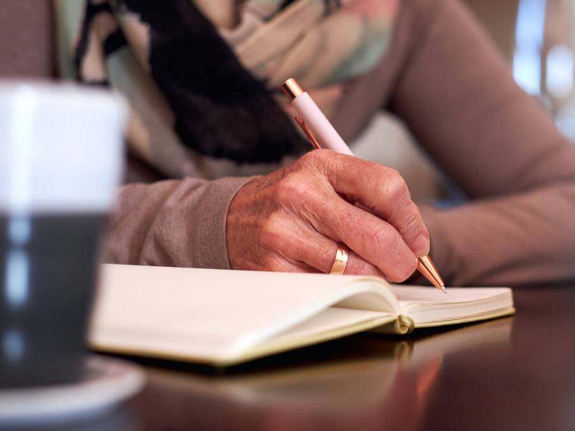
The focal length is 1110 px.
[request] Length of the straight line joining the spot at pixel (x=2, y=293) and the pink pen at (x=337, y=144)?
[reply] Around 10.1 inches, point to point.
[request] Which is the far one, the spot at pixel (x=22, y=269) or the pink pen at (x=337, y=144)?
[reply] The pink pen at (x=337, y=144) is deeper.
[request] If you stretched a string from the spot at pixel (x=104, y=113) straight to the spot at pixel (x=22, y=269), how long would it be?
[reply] Just about 2.0 inches.
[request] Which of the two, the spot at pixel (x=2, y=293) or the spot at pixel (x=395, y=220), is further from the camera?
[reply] That's the spot at pixel (x=395, y=220).
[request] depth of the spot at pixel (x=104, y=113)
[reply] Close to 12.7 inches.
